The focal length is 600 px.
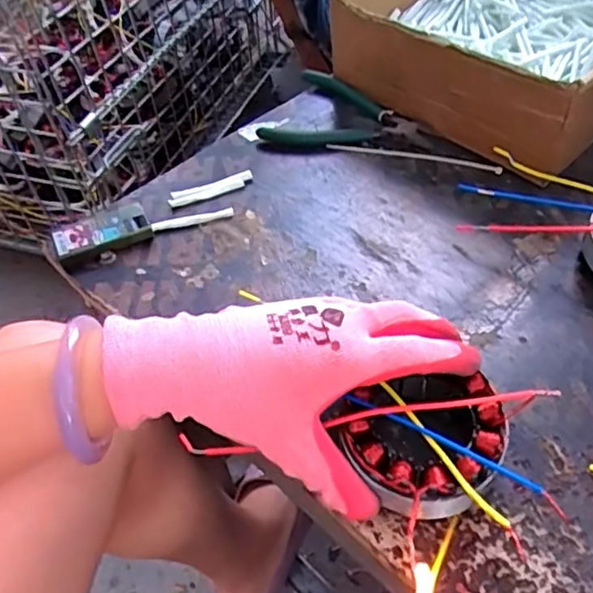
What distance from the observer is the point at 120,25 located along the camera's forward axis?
1.00 metres

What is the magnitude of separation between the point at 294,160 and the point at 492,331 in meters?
0.23

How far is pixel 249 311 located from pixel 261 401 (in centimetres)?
4.6

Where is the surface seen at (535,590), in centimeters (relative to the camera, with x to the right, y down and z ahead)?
(11.6, 14.3, 28.8)

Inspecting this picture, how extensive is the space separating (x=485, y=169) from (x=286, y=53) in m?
1.18

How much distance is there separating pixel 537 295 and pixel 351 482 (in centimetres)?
19.9

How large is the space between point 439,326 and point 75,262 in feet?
0.88

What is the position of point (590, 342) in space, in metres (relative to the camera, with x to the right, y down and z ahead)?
(0.190, 0.030, 0.377)

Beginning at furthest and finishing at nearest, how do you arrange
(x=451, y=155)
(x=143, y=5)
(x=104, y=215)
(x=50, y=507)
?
1. (x=143, y=5)
2. (x=451, y=155)
3. (x=104, y=215)
4. (x=50, y=507)

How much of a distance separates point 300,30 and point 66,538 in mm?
960

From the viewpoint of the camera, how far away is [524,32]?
55.0 centimetres

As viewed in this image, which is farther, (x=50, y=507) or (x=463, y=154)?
(x=463, y=154)

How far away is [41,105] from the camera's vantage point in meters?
1.03

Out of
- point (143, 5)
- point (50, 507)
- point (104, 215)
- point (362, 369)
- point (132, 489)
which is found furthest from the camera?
point (143, 5)

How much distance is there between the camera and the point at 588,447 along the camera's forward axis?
0.33m

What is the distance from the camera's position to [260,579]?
0.63m

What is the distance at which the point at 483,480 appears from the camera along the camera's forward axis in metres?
0.29

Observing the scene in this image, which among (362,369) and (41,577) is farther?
(41,577)

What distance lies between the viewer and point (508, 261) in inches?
16.74

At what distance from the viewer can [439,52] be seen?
0.47m

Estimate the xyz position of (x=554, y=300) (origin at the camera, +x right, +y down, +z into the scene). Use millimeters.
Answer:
(177, 3, 402)

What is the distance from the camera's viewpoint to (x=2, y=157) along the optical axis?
0.99 metres
